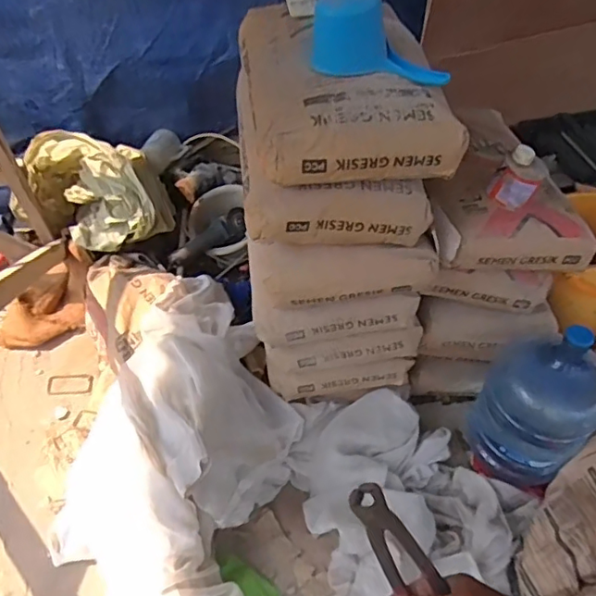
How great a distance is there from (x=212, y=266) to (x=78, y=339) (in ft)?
1.475

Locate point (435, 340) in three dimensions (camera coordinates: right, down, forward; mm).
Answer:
(346, 106, 1393)

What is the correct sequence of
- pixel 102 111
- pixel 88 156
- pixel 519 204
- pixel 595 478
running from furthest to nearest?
1. pixel 102 111
2. pixel 88 156
3. pixel 595 478
4. pixel 519 204

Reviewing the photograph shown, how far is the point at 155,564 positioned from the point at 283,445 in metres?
0.406

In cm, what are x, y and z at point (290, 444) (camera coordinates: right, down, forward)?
(-1.9, 36.0, 136.1)

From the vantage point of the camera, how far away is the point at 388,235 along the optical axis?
106.2 cm

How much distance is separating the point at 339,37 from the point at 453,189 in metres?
0.416

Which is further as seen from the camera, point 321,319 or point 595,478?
point 595,478

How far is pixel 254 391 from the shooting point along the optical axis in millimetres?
1368

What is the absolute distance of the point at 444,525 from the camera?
1.312m

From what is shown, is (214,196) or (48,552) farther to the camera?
(214,196)

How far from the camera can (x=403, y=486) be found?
132.2 cm

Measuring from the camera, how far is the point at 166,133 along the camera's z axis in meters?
1.861

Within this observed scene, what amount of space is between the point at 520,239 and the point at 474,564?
69.5cm

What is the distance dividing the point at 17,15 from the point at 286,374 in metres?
1.200

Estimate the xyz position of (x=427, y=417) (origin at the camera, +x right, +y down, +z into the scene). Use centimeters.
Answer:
(37.1, 34.4, 159.0)

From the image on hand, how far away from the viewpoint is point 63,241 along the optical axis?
1596 mm

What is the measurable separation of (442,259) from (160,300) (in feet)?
2.241

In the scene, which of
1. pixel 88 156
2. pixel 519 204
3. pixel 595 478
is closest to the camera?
pixel 519 204

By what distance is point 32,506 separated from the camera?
129.5cm

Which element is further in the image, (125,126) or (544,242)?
(125,126)

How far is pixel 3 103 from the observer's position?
1.619m

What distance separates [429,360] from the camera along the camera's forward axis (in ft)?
4.784
